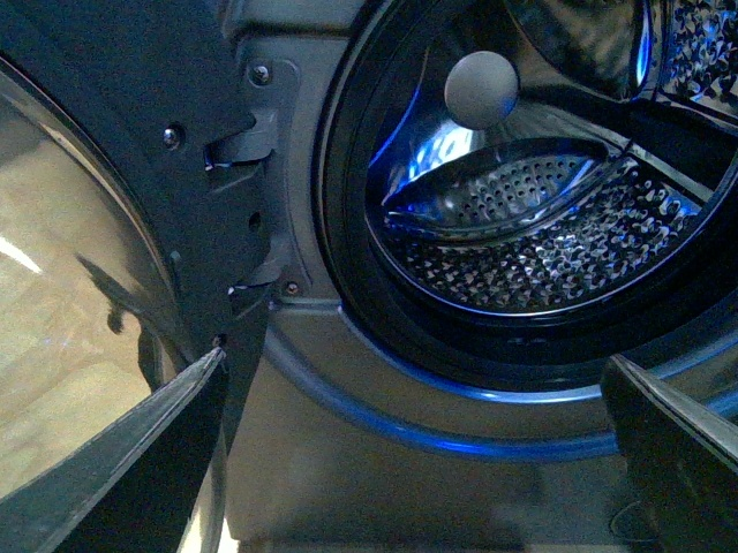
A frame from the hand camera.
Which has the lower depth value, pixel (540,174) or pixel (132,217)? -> Pixel (132,217)
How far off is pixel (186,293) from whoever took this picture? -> ~23.3 centimeters
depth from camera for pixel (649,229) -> ~53.5 centimeters
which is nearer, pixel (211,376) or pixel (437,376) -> Pixel (211,376)
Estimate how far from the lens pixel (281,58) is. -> ~26.0 centimeters
